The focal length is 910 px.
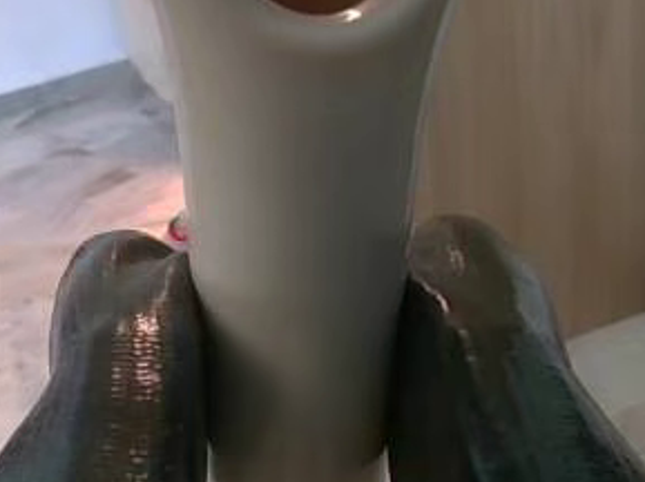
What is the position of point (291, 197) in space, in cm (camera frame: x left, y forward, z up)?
(0.3, 7.2, 0.3)

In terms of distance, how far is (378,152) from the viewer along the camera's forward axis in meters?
0.072

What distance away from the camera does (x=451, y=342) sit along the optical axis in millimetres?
77

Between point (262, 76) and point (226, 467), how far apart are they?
4.4 cm

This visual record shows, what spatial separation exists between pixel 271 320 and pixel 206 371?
11 mm

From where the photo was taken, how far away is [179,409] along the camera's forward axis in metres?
0.069

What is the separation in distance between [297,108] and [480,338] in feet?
0.081

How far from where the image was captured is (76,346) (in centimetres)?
7.4

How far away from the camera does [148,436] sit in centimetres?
6.5

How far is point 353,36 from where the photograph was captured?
0.066m

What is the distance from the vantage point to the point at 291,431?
0.087 metres

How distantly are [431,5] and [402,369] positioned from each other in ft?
0.115

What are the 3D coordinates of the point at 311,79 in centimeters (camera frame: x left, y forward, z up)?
(0.1, 6.7, 1.2)

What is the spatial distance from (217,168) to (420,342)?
0.025 m

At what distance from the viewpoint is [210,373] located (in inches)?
3.42

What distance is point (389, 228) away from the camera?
0.078 m

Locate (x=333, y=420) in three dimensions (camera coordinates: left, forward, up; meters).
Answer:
(-0.001, 0.087, -0.017)
